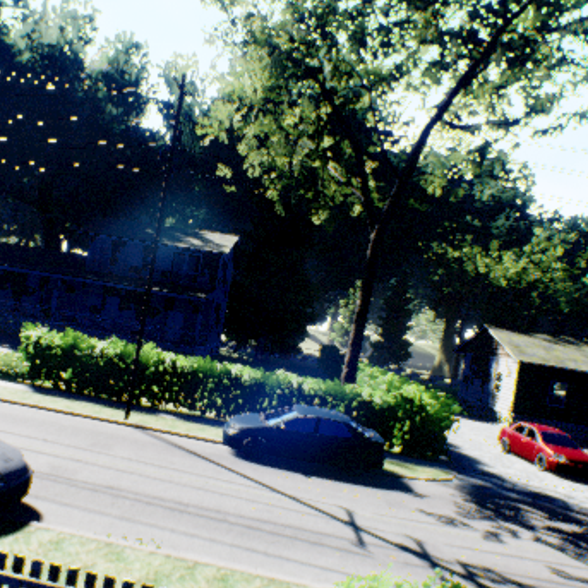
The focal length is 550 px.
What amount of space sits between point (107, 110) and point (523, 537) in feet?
145

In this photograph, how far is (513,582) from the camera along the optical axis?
11.0m

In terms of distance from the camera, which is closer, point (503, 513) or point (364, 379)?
point (503, 513)

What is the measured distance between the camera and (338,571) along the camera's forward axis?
31.9 feet

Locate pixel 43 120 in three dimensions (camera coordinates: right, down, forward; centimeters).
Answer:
(-2402, -1654, 5000)

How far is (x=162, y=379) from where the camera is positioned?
2093 cm

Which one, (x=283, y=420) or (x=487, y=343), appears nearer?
(x=283, y=420)

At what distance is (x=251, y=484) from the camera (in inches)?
542

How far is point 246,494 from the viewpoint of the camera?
12852 mm

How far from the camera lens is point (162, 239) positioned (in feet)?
133

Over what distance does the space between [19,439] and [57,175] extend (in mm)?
49912

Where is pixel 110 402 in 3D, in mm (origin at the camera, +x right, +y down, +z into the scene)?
(-7165, 4214, 20391)

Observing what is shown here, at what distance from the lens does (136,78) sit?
62398 millimetres

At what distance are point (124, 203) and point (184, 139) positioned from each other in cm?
1911

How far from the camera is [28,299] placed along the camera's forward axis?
1574 inches

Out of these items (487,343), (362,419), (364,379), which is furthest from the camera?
(487,343)

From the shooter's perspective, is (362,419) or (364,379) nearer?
(362,419)

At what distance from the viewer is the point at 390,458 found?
20.0 metres

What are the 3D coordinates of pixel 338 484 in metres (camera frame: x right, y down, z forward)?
(1.16, 5.33, 15.50)

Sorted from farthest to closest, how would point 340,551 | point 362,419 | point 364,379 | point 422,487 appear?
point 364,379
point 362,419
point 422,487
point 340,551

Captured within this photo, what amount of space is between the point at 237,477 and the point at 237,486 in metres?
0.74

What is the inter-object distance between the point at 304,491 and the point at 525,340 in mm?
30334

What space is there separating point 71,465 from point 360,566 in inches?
270
